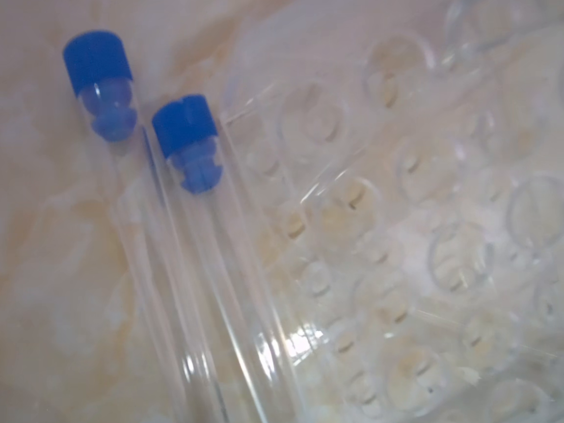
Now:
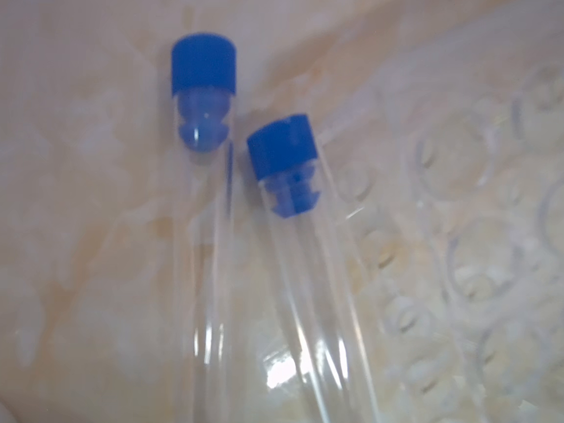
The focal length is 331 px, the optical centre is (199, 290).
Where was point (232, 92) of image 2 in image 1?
[132, 80]
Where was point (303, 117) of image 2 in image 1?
[198, 97]
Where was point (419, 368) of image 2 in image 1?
[337, 328]
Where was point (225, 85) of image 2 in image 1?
[123, 75]
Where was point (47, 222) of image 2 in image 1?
out of view
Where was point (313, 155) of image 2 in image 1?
[213, 132]
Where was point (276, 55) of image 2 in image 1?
[180, 44]
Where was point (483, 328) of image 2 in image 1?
[393, 287]
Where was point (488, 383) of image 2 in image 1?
[402, 338]
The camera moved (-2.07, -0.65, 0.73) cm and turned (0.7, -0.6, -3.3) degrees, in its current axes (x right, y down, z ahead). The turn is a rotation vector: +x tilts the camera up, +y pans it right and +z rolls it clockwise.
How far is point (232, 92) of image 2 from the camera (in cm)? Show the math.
Match in image 1: (132, 80)
Lens distortion: small, but non-square pixels can throw off triangulation
Depth by eye ≈ 7.7 cm
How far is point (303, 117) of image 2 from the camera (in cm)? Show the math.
Match in image 1: (198, 97)
Lens distortion: small, but non-square pixels can throw off triangulation
Depth by eye ≈ 7.8 cm
